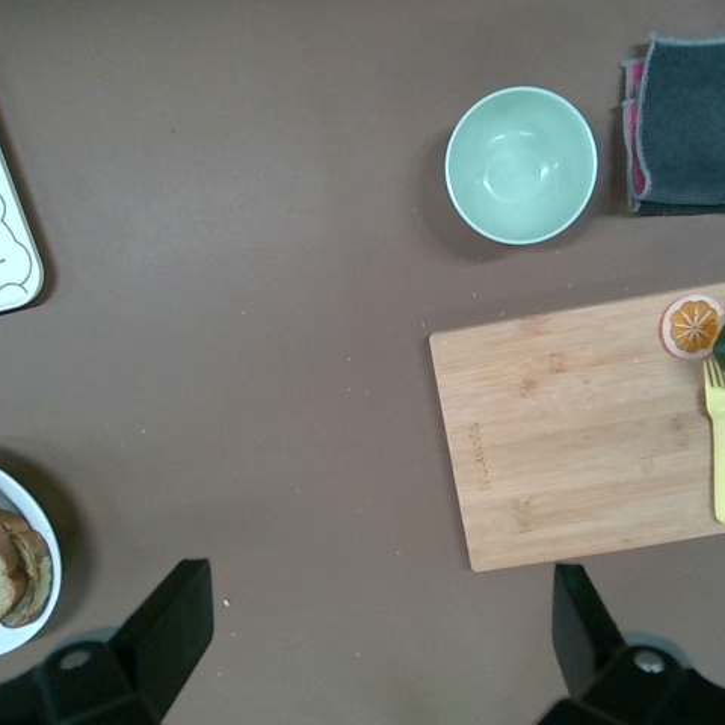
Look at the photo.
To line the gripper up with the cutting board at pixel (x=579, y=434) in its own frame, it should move 15.6 centimeters to the right and 4.8 centimeters down.
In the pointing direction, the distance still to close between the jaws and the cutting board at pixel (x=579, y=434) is 37.3 centimeters.
